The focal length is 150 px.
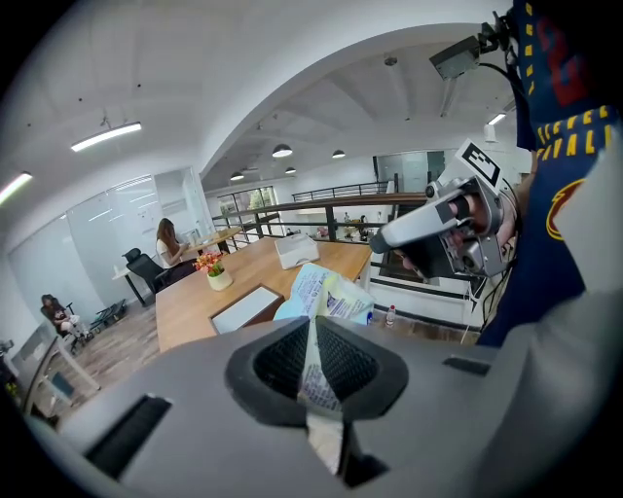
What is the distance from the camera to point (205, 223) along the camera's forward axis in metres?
3.044

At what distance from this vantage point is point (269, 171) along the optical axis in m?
6.055

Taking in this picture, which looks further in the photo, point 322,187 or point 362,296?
point 322,187

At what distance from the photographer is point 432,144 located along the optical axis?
3711mm

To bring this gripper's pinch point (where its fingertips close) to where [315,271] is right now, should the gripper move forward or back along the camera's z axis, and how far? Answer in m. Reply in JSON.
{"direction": "forward", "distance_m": 0.031}

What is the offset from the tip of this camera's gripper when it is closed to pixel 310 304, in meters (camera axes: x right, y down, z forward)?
(-0.009, -0.001, 0.014)

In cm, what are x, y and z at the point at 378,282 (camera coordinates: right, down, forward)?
(63.5, 34.7, 130.7)

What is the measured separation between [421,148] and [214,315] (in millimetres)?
6780

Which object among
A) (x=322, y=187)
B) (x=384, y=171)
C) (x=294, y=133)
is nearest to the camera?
(x=294, y=133)

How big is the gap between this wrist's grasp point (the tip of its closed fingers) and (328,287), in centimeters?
2.8

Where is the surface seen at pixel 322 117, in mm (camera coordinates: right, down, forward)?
(345, -4003, 3667)

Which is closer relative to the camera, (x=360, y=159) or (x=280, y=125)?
(x=280, y=125)

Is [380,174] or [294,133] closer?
[294,133]

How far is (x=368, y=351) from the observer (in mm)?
61

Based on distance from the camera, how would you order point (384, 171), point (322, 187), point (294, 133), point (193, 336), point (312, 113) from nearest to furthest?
1. point (193, 336)
2. point (312, 113)
3. point (294, 133)
4. point (384, 171)
5. point (322, 187)

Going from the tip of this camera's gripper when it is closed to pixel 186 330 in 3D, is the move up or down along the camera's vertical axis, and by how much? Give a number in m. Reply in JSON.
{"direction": "down", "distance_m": 0.263}

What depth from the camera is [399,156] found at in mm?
4954

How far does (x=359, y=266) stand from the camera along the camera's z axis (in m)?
0.613

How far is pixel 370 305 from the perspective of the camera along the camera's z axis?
13.3 cm

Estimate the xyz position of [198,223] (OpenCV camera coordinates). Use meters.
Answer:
(-2.982, -0.607, 3.279)

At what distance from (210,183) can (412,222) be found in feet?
20.576

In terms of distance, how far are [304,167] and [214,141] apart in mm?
4981

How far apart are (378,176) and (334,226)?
5769mm

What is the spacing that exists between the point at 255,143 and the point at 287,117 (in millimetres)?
1663

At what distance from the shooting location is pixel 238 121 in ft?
4.624

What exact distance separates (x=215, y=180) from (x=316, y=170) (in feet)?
14.427

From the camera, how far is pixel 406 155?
4.790 metres
